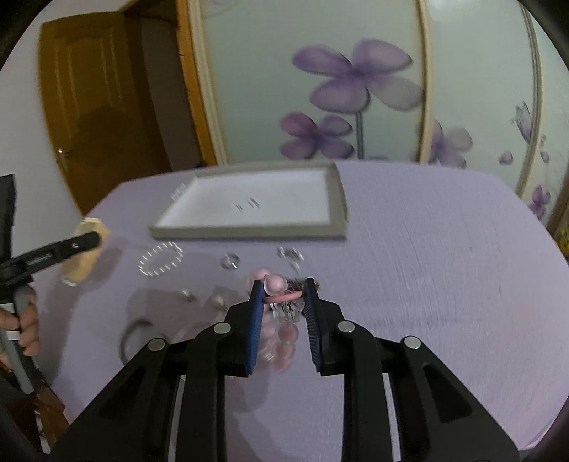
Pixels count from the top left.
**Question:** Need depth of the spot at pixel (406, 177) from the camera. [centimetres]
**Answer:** 38.9 centimetres

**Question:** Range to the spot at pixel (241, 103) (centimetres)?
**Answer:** 70.3 centimetres

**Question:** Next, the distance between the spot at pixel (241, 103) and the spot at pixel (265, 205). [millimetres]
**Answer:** 568 millimetres

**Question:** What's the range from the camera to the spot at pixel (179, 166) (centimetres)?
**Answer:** 212.1 centimetres

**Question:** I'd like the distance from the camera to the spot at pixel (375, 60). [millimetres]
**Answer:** 531 millimetres

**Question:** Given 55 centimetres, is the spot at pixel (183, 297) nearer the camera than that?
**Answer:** yes

